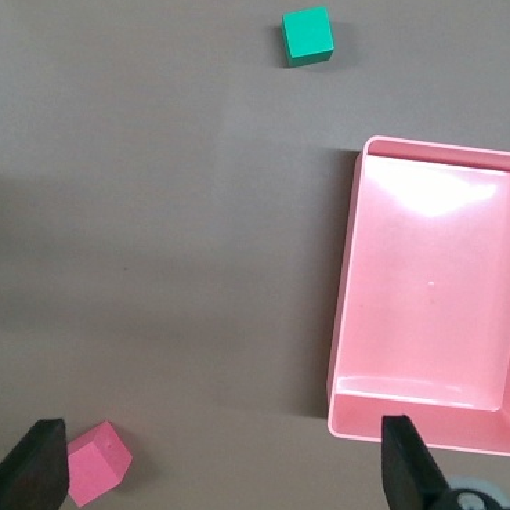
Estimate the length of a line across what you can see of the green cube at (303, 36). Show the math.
Actual span ≈ 5.2 cm
Edges: (285, 41), (331, 31)
Span in the image = √((331 - 285)² + (41 - 31)²) = 47 px
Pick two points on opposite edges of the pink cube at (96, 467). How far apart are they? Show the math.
Actual span ≈ 7.2 cm
Edges: (77, 438), (110, 489)
Span in the image = √((110 - 77)² + (489 - 438)²) = 61 px
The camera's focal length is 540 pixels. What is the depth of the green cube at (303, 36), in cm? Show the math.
Depth = focal length × actual span / span in the image = 540 × 5.2 / 47 = 59.7 cm
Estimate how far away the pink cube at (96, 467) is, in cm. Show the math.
Depth = focal length × actual span / span in the image = 540 × 7.2 / 61 = 63.7 cm
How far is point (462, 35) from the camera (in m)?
0.632
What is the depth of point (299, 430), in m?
0.676
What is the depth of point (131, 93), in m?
0.646
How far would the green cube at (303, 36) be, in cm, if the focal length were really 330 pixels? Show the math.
Depth = focal length × actual span / span in the image = 330 × 5.2 / 47 = 36.5 cm
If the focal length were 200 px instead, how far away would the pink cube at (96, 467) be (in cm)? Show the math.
Depth = focal length × actual span / span in the image = 200 × 7.2 / 61 = 23.6 cm
